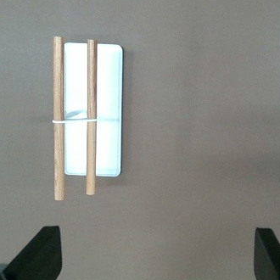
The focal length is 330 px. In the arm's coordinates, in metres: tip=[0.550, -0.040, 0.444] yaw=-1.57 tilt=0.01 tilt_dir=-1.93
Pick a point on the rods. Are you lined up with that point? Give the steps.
Rods: at (59, 116)
Going straight down, the gripper lands at: (170, 134)
Error right in the picture ≈ -0.159 m
Error up in the picture ≈ 0.046 m
Picture right, in the arm's axes = (cos(yaw), sin(yaw)) = (cos(-1.57), sin(-1.57)) = (0.001, -1.000)
Picture up, in the arm's axes = (-sin(yaw), cos(yaw)) = (1.000, 0.001)
Move = error right × picture right + error up × picture up = -0.159 × (0.001, -1.000) + 0.046 × (1.000, 0.001) = (0.046, 0.159) m
New position = tip + move = (0.550, -0.040) + (0.046, 0.159) = (0.596, 0.119) m
Distance to move = √(0.046² + 0.159²) = 0.166 m
Lined up (within 0.02 m)? 0.166 ≥ 0.02, so no
